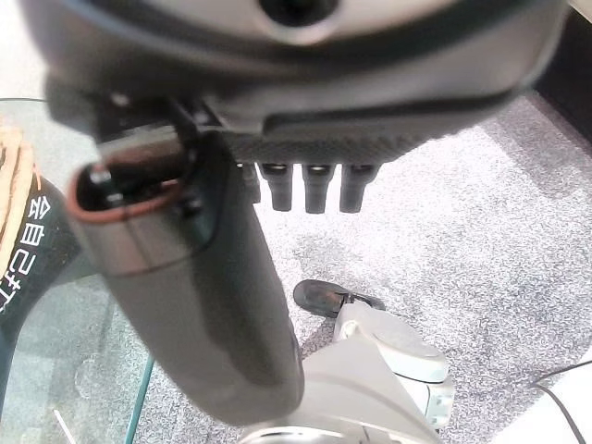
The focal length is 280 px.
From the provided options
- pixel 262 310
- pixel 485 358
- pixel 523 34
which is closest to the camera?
pixel 523 34

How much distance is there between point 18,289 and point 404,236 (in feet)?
1.947

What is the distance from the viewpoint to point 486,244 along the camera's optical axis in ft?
1.890

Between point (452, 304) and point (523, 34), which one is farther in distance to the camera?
point (452, 304)

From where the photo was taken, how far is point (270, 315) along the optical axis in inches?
3.27

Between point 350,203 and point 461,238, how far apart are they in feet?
1.760

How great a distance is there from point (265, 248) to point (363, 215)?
538 mm

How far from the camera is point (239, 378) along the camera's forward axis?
0.083 metres

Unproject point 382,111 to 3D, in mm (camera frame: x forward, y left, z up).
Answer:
(54, -16, 23)

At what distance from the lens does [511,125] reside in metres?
0.605

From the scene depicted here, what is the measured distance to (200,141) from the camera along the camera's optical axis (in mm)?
56

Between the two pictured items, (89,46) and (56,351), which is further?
(56,351)

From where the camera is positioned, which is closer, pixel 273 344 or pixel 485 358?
pixel 273 344

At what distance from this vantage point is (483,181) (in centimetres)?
59.1

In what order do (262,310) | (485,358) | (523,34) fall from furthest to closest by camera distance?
(485,358) → (262,310) → (523,34)

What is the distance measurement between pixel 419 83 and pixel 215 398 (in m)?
0.097

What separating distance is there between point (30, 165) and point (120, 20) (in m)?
0.369

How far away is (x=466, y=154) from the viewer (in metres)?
0.601

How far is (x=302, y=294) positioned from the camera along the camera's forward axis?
0.558 meters

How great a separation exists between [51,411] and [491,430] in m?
0.913

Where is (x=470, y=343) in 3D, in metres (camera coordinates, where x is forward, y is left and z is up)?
(0.551, -0.342, -0.221)

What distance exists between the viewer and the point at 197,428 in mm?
558

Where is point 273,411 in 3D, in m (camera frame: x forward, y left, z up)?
(0.104, 0.009, -0.067)
